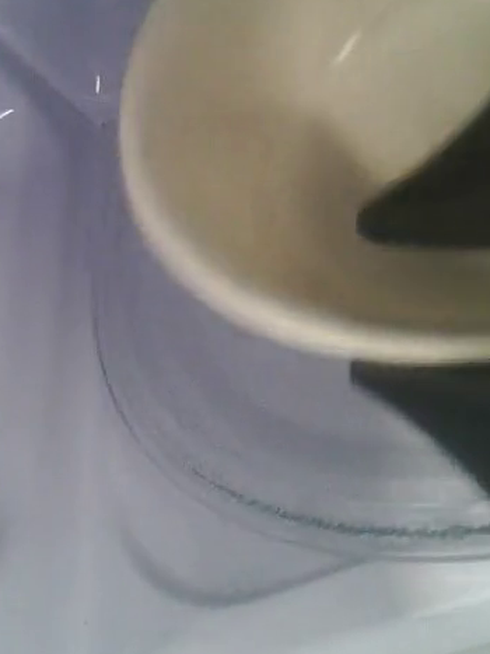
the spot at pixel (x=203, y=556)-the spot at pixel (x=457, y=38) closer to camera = the spot at pixel (x=457, y=38)
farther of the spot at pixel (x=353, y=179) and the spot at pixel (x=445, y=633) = the spot at pixel (x=445, y=633)
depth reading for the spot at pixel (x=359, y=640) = 8.0 in
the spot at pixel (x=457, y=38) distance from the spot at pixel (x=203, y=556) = 7.4 in
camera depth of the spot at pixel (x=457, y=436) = 3.5 in
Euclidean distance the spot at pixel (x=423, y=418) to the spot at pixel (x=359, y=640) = 5.2 in
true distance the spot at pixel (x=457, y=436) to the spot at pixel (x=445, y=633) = 4.9 in
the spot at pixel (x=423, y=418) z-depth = 3.8 in
